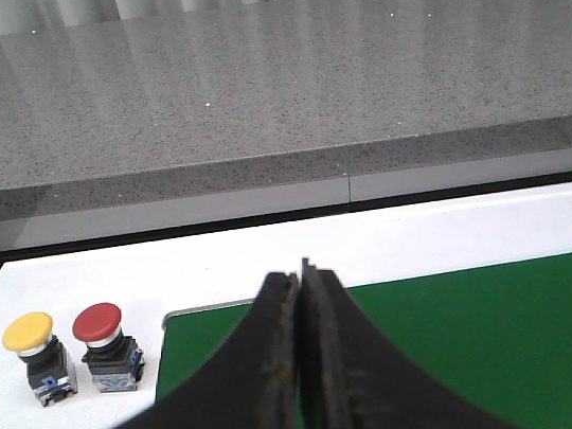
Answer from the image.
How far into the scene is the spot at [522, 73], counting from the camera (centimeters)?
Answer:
The camera is 65.1 centimeters from the spot at [522, 73].
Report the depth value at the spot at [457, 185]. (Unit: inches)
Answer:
Close to 24.3 inches.
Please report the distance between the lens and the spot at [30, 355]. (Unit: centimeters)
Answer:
43.2 centimeters or so.
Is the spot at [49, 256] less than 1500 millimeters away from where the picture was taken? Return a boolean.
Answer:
True
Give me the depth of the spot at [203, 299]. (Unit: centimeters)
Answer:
Its depth is about 54.0 centimeters.
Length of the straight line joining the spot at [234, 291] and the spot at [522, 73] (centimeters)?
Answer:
About 45.3 centimeters apart.
